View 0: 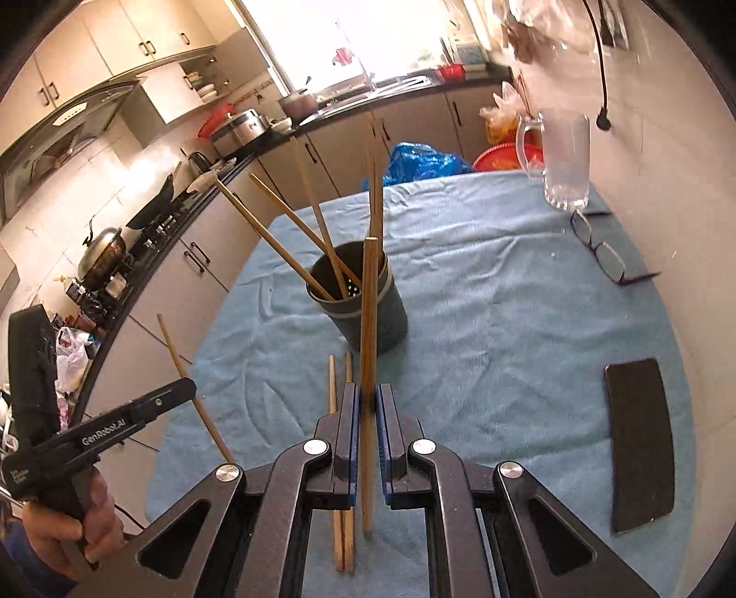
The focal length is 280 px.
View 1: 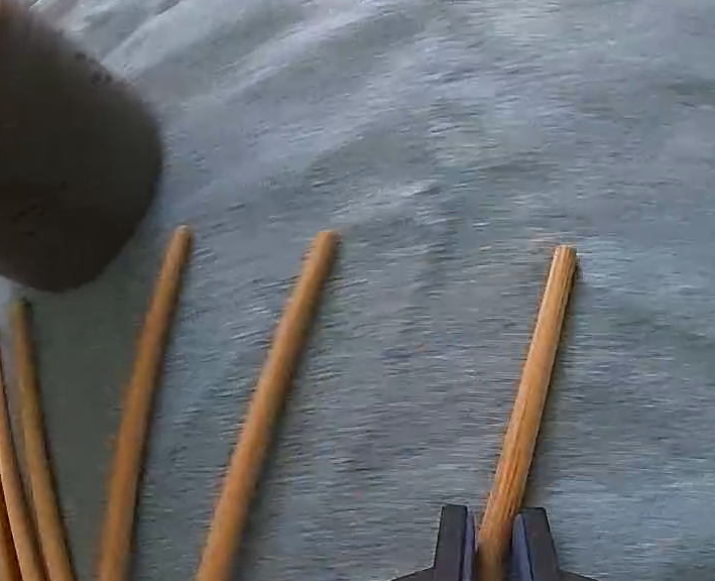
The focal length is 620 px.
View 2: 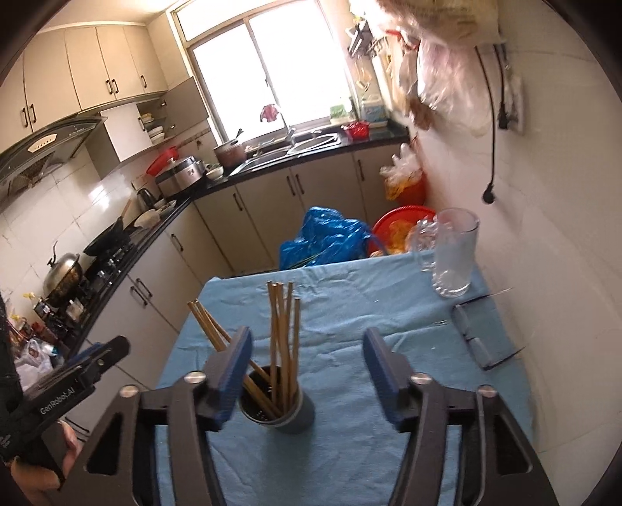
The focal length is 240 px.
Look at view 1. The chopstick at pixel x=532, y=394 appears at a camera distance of 5 inches.
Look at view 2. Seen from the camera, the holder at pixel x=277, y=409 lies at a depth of 11 inches.
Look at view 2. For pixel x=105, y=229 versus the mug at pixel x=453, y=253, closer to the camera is the mug at pixel x=453, y=253.
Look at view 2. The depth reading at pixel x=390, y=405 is 3 inches.
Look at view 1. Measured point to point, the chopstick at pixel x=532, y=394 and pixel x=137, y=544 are 5 inches apart.
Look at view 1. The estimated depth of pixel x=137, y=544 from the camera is 6 inches.
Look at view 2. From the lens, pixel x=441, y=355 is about 13 inches away.
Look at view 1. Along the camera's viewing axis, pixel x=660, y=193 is 5 inches out.
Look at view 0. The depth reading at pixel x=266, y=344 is 15 inches.
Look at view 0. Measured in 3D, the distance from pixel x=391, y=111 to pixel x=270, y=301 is 46 inches.
